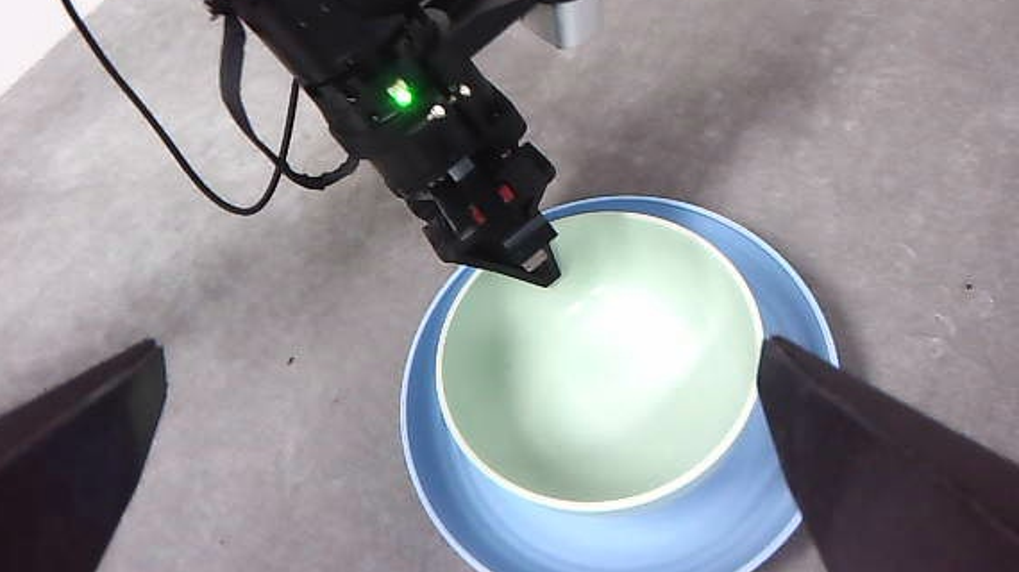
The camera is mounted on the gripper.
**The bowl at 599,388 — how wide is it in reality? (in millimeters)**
137 mm or so.

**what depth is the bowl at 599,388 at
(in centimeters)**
The camera is 37 cm from the bowl at 599,388.

